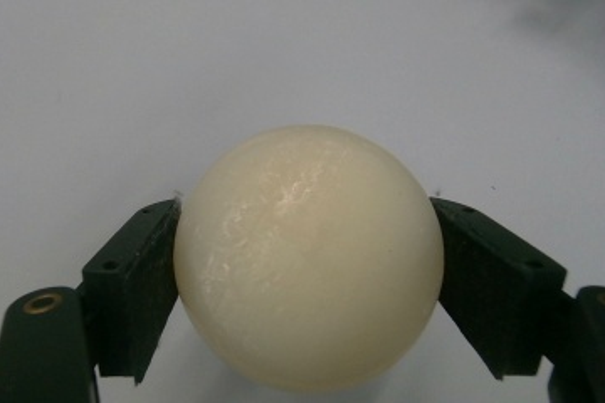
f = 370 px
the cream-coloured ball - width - 59 millimetres
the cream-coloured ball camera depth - 75 millimetres
